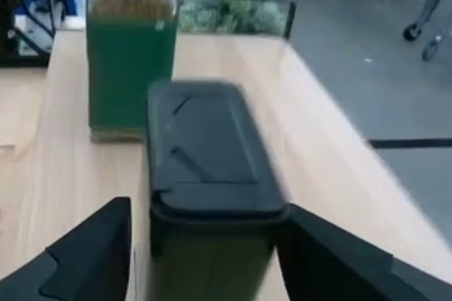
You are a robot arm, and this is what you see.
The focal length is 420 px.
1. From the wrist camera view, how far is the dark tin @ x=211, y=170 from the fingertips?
Distance is 0.017 metres.
